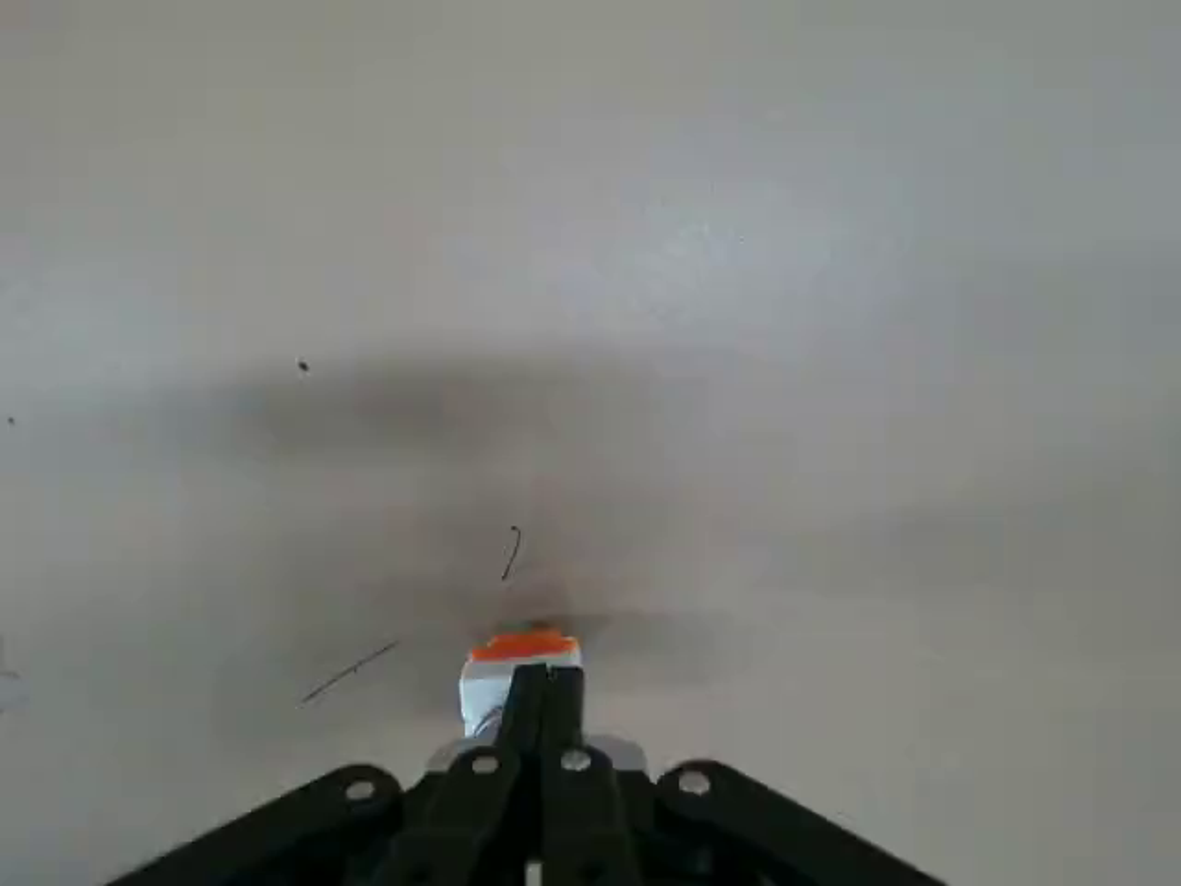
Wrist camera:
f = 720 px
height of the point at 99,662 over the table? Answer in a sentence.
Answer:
It's 0 millimeters up.
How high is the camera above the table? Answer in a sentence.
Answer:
It's 246 millimeters up.
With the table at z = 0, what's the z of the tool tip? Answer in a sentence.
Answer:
The drop is 101 millimeters.
